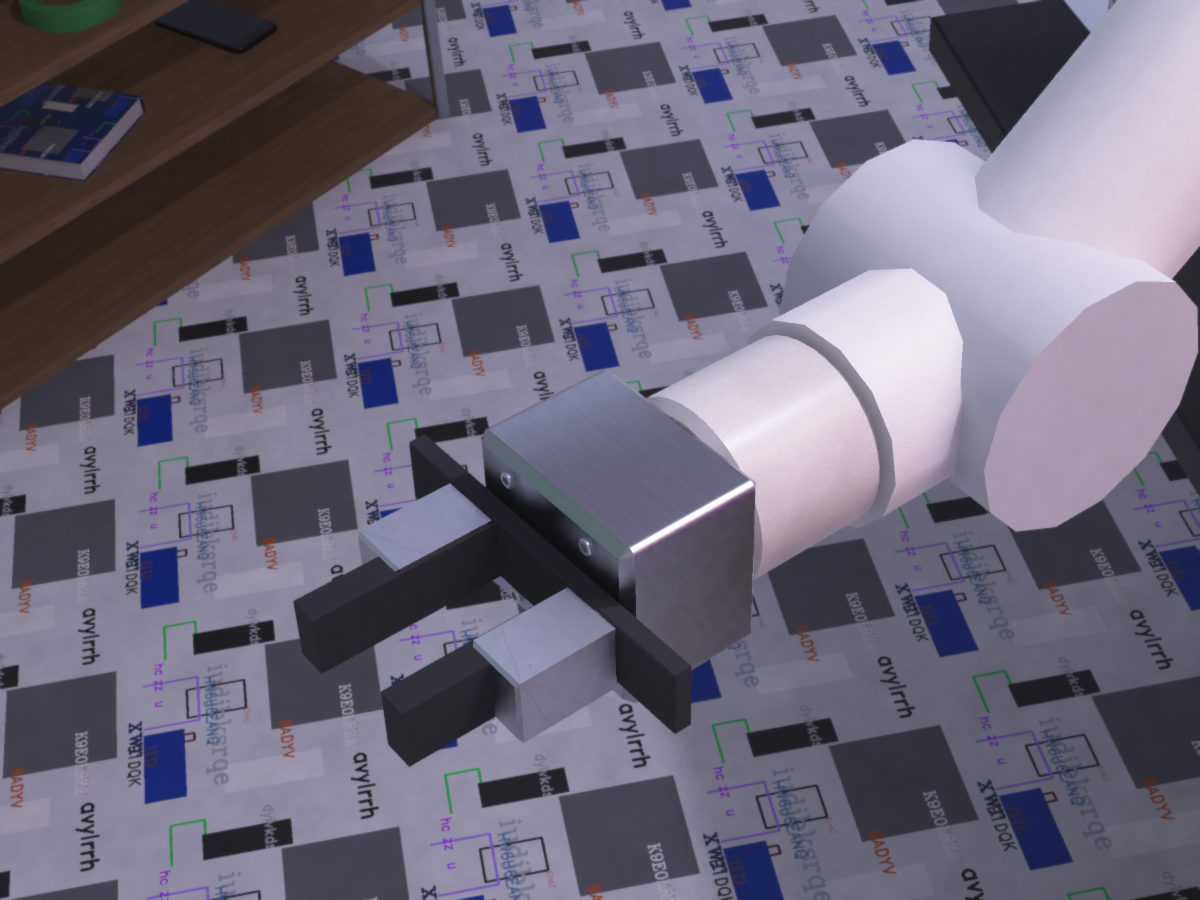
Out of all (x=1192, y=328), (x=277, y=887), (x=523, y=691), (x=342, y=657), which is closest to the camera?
(x=523, y=691)

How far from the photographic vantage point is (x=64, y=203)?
6.919 feet

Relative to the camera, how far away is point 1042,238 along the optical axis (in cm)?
57.3

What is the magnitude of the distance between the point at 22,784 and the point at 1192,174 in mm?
1415

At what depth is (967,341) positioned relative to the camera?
56.3cm

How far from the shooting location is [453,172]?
242.0cm

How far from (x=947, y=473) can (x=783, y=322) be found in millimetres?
65

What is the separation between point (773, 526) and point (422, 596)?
0.096m

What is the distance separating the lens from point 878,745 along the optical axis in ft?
5.669

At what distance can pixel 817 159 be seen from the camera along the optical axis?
2393mm

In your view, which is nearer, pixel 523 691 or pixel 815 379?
pixel 523 691

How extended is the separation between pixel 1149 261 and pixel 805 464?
0.125 metres

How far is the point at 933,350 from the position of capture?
55.9cm

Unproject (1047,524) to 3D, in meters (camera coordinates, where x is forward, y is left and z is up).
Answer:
(0.600, -0.135, -0.022)

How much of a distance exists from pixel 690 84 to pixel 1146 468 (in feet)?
2.819

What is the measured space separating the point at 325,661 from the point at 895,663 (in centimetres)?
132.9

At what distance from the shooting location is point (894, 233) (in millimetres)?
588

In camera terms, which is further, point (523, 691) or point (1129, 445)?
point (1129, 445)

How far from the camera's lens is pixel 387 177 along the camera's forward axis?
7.944ft

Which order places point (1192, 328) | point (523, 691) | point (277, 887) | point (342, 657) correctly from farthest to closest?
point (277, 887)
point (1192, 328)
point (342, 657)
point (523, 691)

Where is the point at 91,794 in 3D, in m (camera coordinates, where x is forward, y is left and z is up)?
(1.741, 0.444, -0.301)

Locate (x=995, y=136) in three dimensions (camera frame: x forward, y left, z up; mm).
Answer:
(1273, -252, 200)
